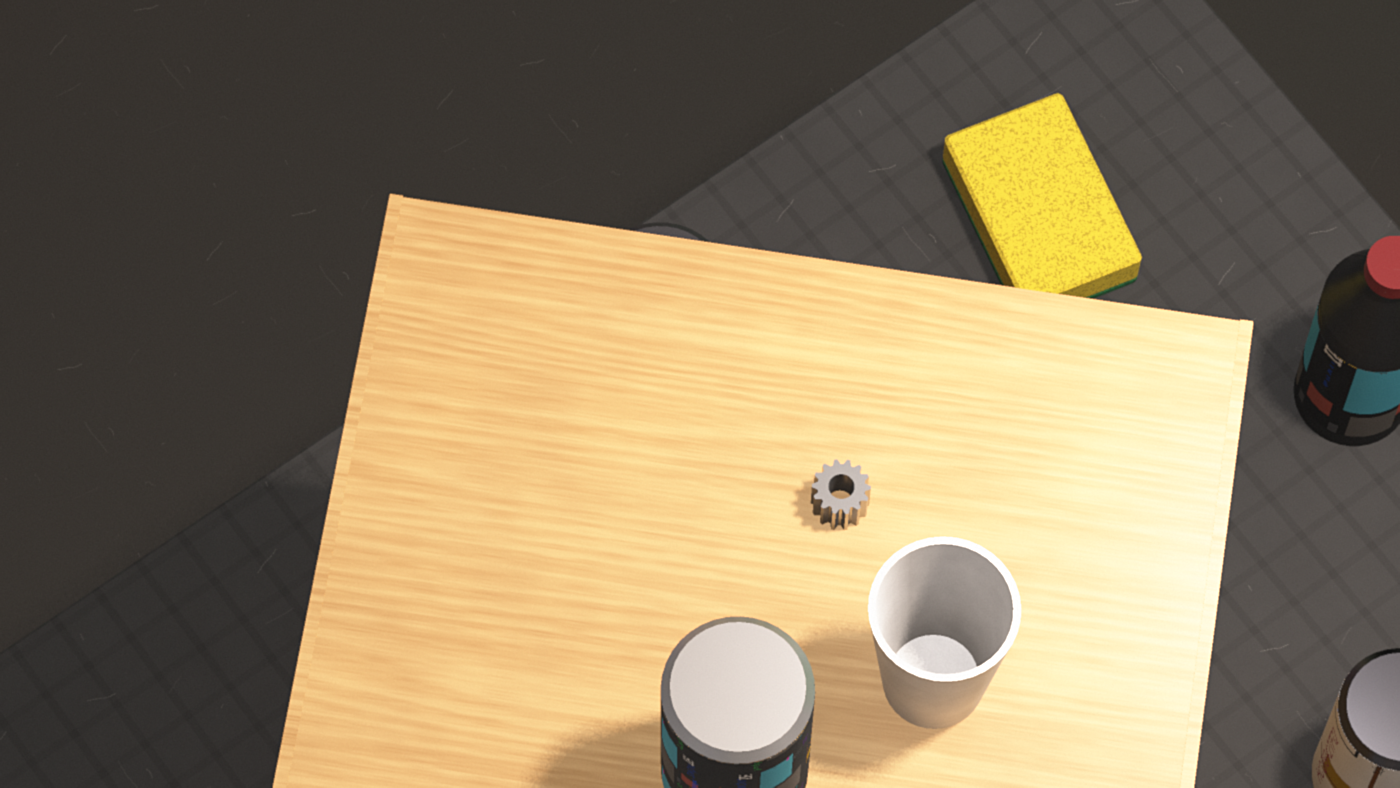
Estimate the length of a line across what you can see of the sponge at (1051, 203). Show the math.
True size ≈ 7.6 cm
Opposite edges: (978, 238), (1103, 179)
Apparent size = √((1103 - 978)² + (238 - 179)²) = 138 px
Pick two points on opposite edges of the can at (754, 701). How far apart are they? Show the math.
True size ≈ 6.6 cm
Opposite edges: (660, 701), (814, 701)
Apparent size = 814 - 660 = 154 px
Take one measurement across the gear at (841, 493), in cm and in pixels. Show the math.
True size ≈ 2.7 cm
Opposite edges: (841, 464), (841, 524)
Apparent size = 524 - 464 = 60 px
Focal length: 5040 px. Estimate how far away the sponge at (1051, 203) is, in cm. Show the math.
Depth = focal length · true size / apparent size = 5040 · 7.6 / 138 = 277.6 cm
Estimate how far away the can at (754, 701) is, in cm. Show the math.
Depth = focal length · true size / apparent size = 5040 · 6.6 / 154 = 216.0 cm
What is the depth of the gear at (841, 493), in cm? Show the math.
Depth = focal length · true size / apparent size = 5040 · 2.7 / 60 = 226.8 cm
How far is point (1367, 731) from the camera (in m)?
2.574
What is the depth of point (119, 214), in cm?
360.6
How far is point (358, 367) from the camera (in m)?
2.329
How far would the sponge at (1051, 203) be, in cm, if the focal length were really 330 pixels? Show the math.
Depth = focal length · true size / apparent size = 330 · 7.6 / 138 = 18.2 cm
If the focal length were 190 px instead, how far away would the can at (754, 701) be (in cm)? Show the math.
Depth = focal length · true size / apparent size = 190 · 6.6 / 154 = 8.1 cm
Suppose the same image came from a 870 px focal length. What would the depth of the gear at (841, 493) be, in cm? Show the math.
Depth = focal length · true size / apparent size = 870 · 2.7 / 60 = 39.1 cm
